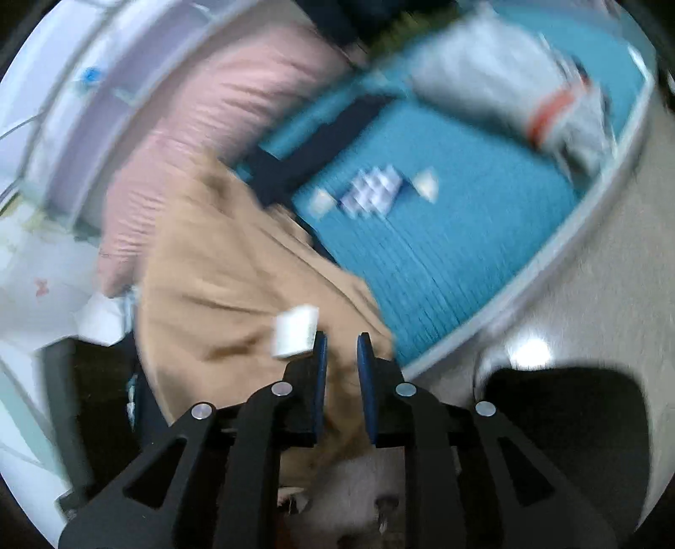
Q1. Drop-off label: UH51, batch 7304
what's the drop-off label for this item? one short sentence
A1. The drop-off label is UH51.

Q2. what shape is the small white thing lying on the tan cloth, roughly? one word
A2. Rectangular

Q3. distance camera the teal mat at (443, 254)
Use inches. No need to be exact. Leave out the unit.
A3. 9

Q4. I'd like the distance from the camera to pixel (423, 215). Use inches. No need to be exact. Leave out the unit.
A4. 10

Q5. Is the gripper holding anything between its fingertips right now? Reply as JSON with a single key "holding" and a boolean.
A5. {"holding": false}

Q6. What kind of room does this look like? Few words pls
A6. A bedroom

